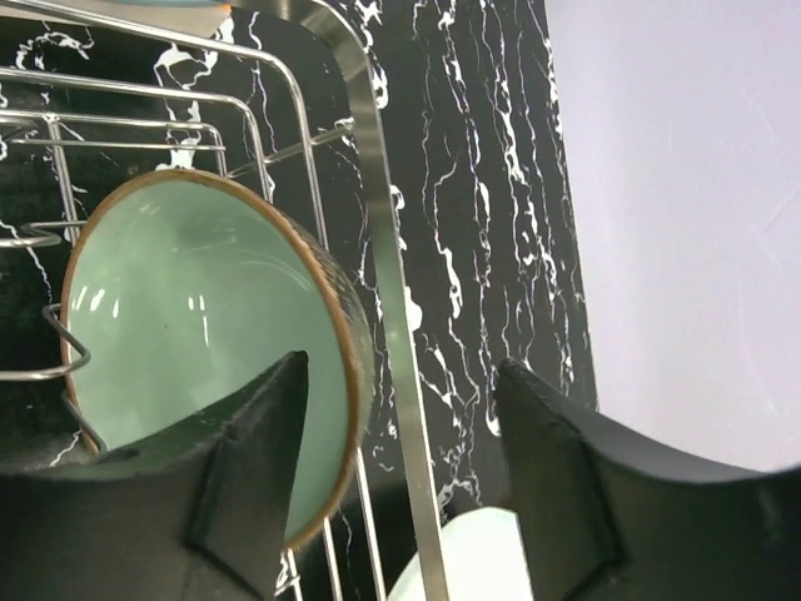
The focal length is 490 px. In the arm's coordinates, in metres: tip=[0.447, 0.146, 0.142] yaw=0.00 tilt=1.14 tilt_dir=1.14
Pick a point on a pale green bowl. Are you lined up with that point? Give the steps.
Pale green bowl: pixel (148, 301)
Spot straight below the gripper: (228, 365)
Error right in the picture ≈ -0.053 m
Error up in the picture ≈ 0.024 m
Picture right, in the arm's axes = (cos(yaw), sin(yaw)) = (cos(0.00), sin(0.00)) = (1.000, 0.000)
Picture up, in the arm's axes = (-sin(yaw), cos(yaw)) = (0.000, 1.000)
Move = error right × picture right + error up × picture up = -0.053 × (1.000, 0.000) + 0.024 × (0.000, 1.000) = (-0.053, 0.024) m
New position = tip + move = (0.447, 0.146) + (-0.053, 0.024) = (0.394, 0.170) m
Distance to move = √((-0.053)² + 0.024²) = 0.058 m
Lined up (within 0.02 m)? 0.058 ≥ 0.02, so no
